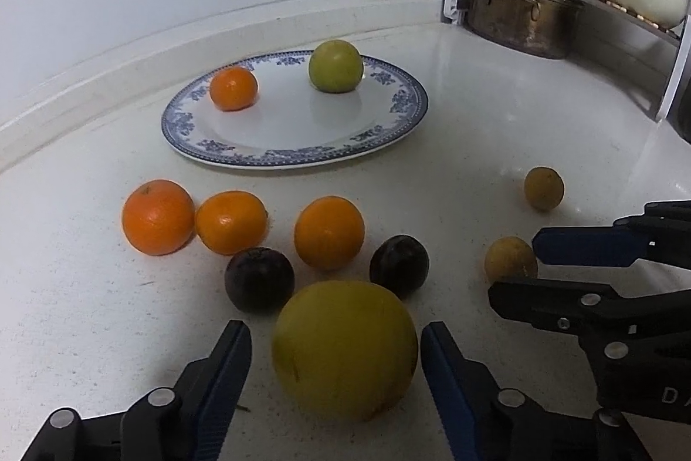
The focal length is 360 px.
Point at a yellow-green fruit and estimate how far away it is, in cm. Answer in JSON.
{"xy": [344, 342], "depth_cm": 9.7}
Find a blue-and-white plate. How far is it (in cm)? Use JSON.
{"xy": [295, 124], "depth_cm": 25.9}
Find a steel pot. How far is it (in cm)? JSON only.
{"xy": [514, 13], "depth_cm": 40.6}
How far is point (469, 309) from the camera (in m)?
0.152
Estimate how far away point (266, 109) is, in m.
0.278
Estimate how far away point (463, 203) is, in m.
0.202
